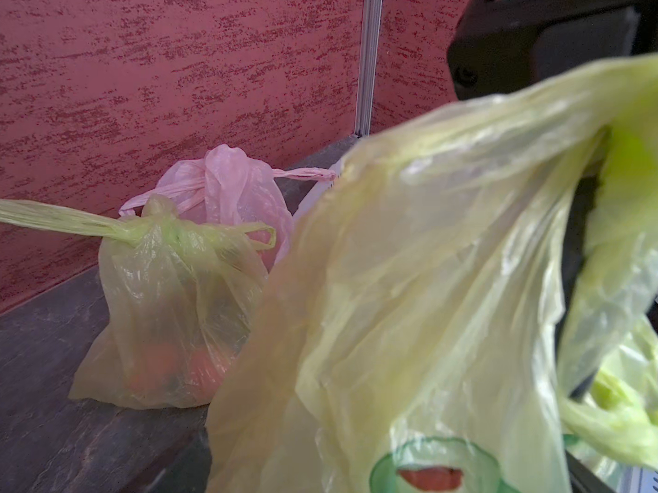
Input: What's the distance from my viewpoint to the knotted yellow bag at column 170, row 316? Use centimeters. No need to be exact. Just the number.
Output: 32
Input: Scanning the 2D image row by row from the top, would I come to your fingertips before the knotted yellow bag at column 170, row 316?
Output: no
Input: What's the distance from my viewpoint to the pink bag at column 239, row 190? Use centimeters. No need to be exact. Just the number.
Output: 44
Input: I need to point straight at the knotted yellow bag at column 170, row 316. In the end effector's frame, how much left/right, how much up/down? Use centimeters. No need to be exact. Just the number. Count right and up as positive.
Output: (-20, -10)
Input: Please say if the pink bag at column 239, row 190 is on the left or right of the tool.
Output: left
